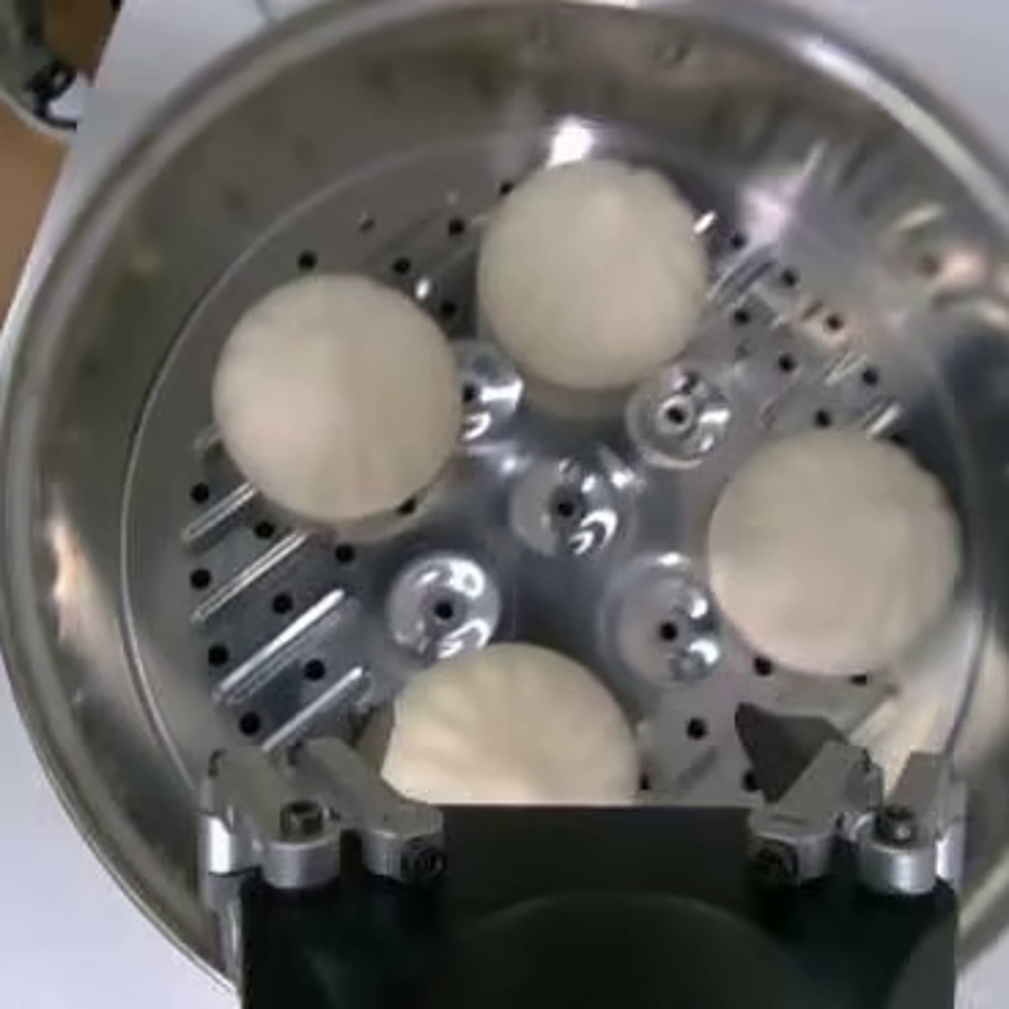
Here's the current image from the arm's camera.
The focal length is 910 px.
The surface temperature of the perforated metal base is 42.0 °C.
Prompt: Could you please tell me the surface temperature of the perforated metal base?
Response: 42.0 °C

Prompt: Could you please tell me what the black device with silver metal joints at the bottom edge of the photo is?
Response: It is a robotic gripper, most likely the one the camera is mounted on.

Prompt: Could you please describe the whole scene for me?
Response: The camera looks down into a round, shiny metal steamer with a perforated base. Four pale, round buns are spaced around inside it, and a black and silver gripper reaches in from the bottom edge. The steamer rests on a white surface.

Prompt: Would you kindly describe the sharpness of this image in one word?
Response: Soft

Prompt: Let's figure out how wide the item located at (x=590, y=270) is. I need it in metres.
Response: 0.072 meters

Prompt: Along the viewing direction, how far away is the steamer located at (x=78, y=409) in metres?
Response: 0.247 meters

